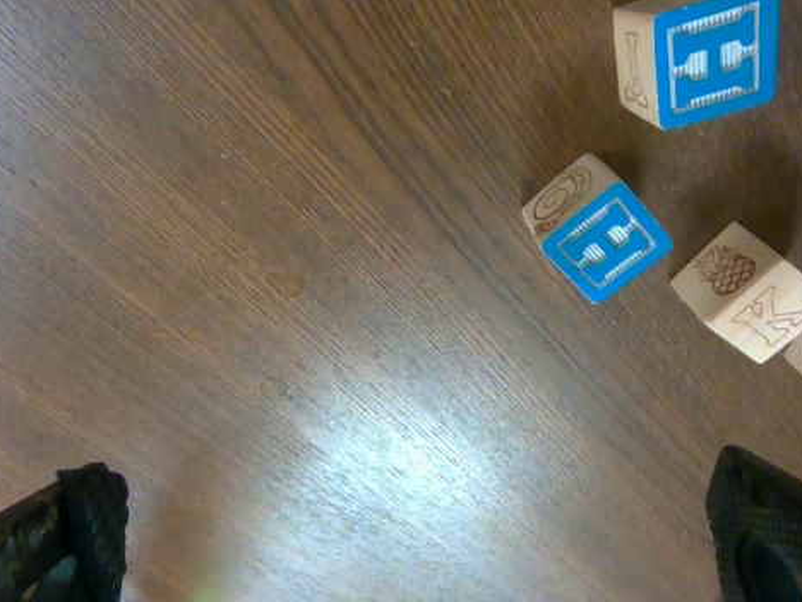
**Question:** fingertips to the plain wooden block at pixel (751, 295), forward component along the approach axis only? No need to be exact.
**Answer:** 3 inches

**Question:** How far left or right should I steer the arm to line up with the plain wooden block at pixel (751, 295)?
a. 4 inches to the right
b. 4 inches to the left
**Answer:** a

